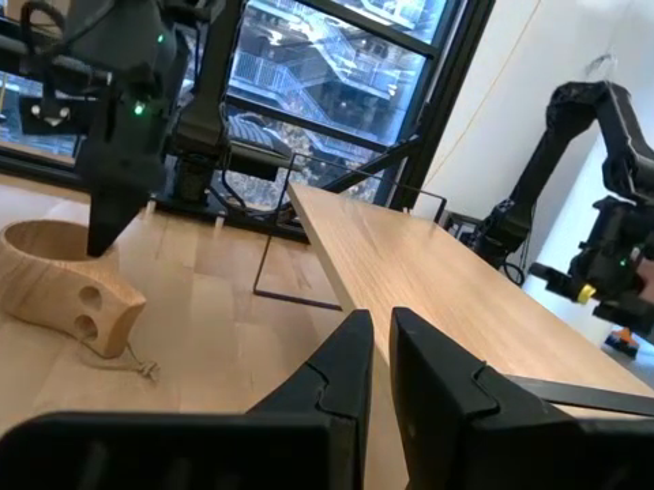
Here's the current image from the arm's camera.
range to the spot at pixel x=250, y=266 ... 0.63 meters
proximity winner the spot at pixel x=70, y=173 vs the spot at pixel x=26, y=384 ... The spot at pixel x=26, y=384
the spot at pixel x=534, y=415/the spot at pixel x=319, y=142 farther from lens ... The spot at pixel x=319, y=142
